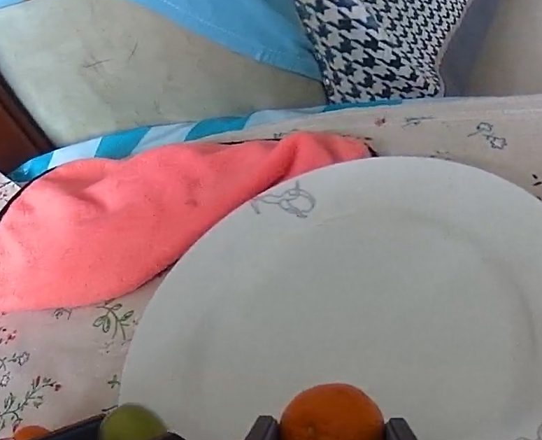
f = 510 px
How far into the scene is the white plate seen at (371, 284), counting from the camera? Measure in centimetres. 22.1 cm
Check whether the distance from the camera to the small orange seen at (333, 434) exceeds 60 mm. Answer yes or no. yes
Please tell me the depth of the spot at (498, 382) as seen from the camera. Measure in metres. 0.169 m
